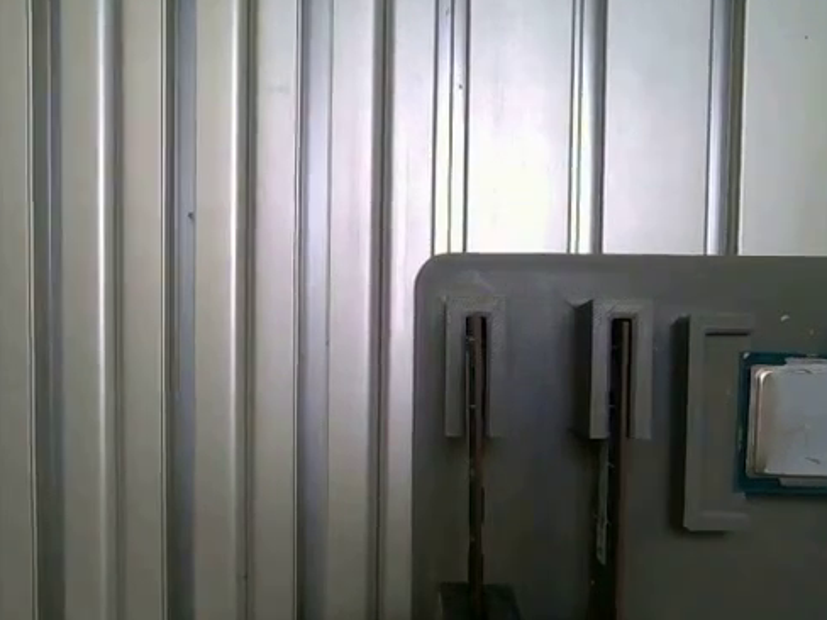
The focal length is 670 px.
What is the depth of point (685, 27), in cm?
18.8
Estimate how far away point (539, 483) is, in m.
0.187
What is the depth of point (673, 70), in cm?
18.9
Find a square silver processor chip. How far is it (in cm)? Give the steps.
Location: (810, 407)
Opposite edges: (806, 483), (813, 360)
Size in pixels = √((813 − 806)² + (483 − 360)²) = 123 px
Real size ≈ 3.2 cm
Distance from the camera = focal length × real size / size in pixels = 670 × 3.2 / 123 = 17.4 cm
